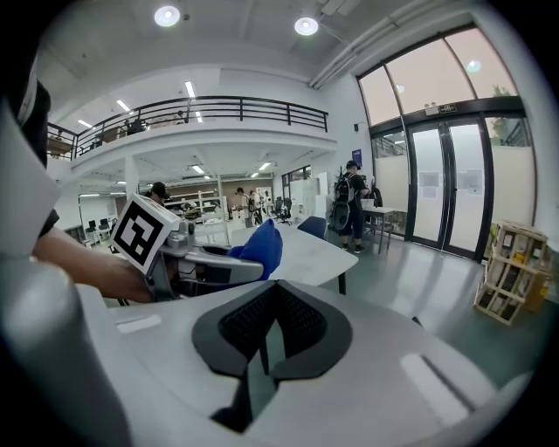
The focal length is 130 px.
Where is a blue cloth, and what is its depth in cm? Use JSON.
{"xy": [258, 246], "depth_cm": 17.4}
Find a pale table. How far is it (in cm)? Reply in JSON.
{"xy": [310, 251], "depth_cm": 82.4}
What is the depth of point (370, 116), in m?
2.49
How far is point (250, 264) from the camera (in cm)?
15.6
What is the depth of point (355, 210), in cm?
212.7
